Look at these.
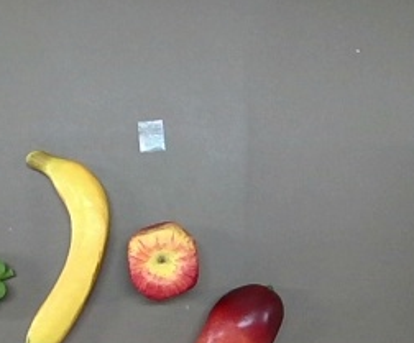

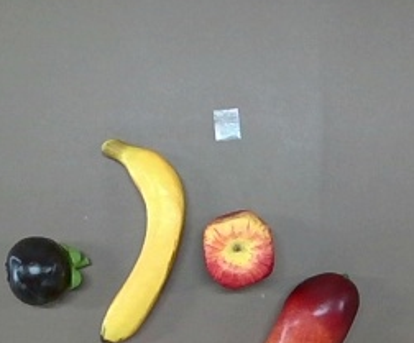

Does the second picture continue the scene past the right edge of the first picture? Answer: no
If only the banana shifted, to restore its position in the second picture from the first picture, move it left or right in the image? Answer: right
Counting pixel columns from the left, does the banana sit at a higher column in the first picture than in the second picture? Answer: no
